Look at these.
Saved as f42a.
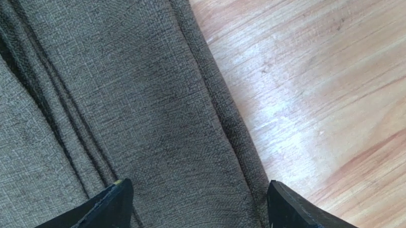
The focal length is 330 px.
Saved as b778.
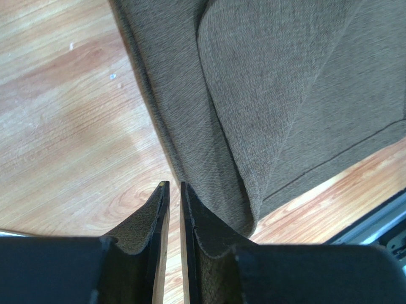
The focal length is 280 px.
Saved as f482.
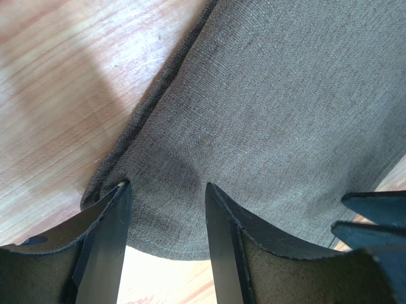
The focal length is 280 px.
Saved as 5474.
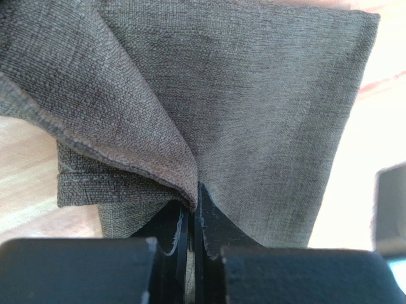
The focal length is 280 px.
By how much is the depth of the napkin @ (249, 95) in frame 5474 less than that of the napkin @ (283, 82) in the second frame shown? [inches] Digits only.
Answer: 2.2
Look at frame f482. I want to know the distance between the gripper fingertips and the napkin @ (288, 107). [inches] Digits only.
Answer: 3.7
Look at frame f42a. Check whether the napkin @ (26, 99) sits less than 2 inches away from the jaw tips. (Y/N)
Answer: N
